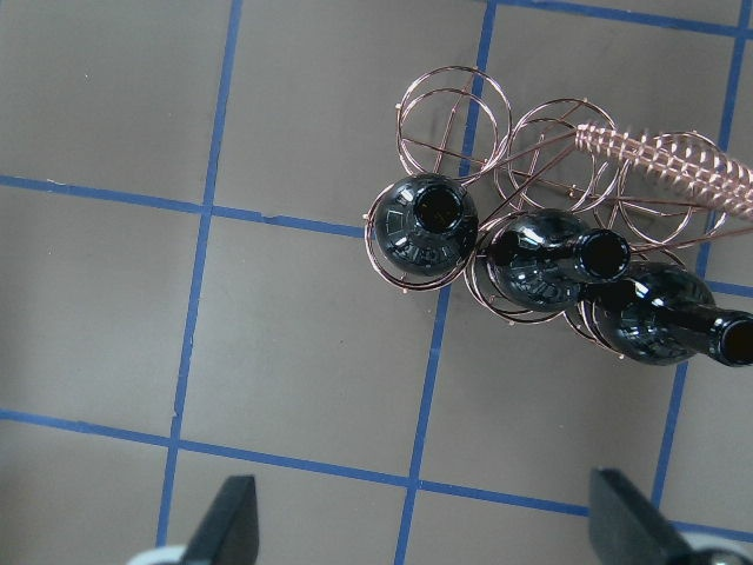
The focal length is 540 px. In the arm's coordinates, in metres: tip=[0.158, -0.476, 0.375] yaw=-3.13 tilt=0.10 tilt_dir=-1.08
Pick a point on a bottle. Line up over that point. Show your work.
Bottle: pixel (425, 217)
Spot straight below the gripper: (411, 341)
Gap right in the image ≈ 0.007 m
Gap up in the image ≈ 0.092 m
Image right, in the arm's axes = (cos(yaw), sin(yaw)) = (cos(-3.13), sin(-3.13)) = (-1.000, -0.012)
Image up, in the arm's axes = (-sin(yaw), cos(yaw)) = (0.012, -1.000)
Move = gap right · image right + gap up · image up = 0.007 · (-1.000, -0.012) + 0.092 · (0.012, -1.000) = (-0.006, -0.092) m
Target = tip + move = (0.158, -0.476) + (-0.006, -0.092) = (0.152, -0.568) m
Length of the move = √((-0.006)² + (-0.092)²) = 0.092 m
Lined up already (within 0.02 m)? 0.092 ≥ 0.02, so no
